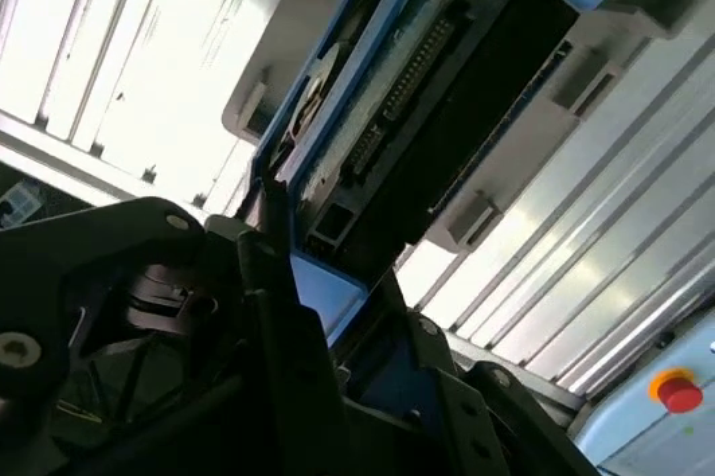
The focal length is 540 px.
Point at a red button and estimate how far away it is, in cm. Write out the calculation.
Position in the image: (680, 395)
Edges: (666, 405), (694, 384)
Span in pixels = √((694 − 666)² + (405 − 384)²) = 35 px
Real span ≈ 2.7 cm
Depth = focal length × real span / span in pixels = 540 × 2.7 / 35 = 41.7 cm
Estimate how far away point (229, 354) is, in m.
0.092
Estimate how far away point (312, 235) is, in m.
0.121
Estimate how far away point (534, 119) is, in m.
0.356
